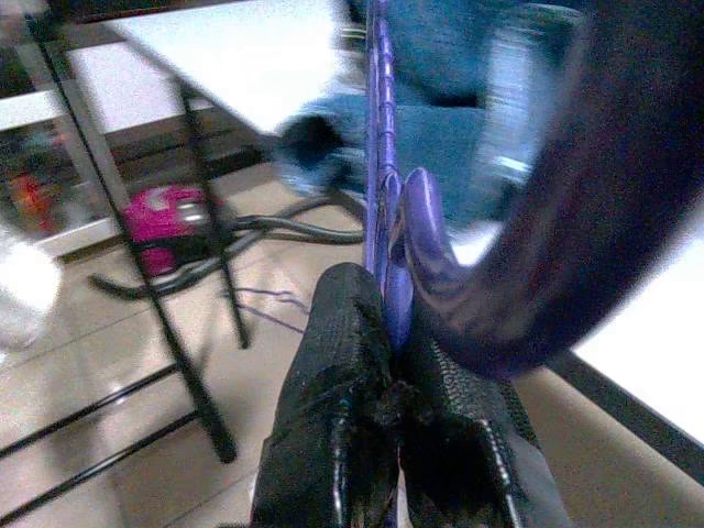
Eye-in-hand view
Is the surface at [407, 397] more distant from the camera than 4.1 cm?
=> Yes.
